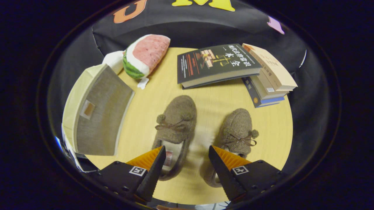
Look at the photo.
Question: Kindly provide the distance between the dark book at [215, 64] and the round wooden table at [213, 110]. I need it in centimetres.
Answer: 15.6

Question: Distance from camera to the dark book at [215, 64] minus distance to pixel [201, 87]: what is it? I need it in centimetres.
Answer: -5.9

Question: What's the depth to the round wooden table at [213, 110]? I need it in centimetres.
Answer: 26.0

